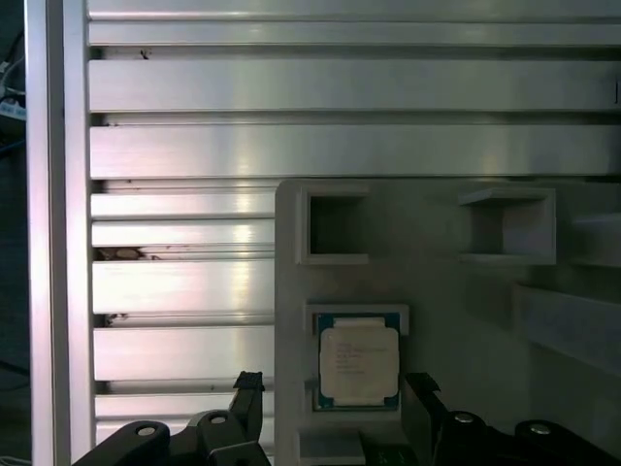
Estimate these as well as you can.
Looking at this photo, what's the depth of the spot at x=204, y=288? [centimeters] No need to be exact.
23 centimeters

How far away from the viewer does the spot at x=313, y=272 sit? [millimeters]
224 millimeters

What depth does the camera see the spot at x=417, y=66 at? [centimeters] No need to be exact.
23 centimeters

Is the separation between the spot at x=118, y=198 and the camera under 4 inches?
no

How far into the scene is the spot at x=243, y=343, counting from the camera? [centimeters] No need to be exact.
23 centimeters

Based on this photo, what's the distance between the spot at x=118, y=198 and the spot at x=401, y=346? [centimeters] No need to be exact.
19 centimeters

